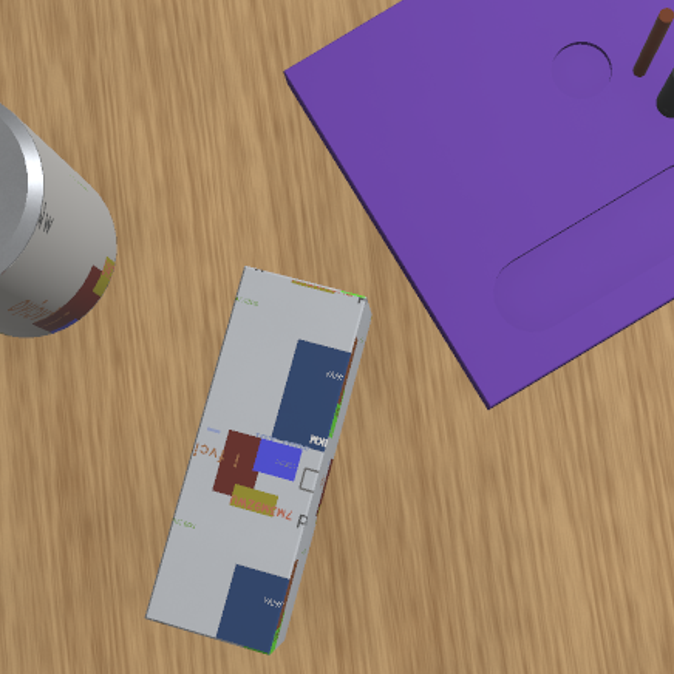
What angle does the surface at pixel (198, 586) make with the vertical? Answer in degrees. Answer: around 90 degrees
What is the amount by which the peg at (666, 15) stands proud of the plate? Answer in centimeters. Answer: around 5.8 cm
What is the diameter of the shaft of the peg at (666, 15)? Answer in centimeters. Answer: around 0.5 cm
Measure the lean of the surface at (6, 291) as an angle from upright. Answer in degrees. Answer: around 0 degrees
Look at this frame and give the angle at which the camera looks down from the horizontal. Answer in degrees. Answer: around 82 degrees
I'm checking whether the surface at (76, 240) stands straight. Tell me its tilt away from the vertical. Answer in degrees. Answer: around 0 degrees
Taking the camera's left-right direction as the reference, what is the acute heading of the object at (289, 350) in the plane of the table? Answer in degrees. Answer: around 75 degrees
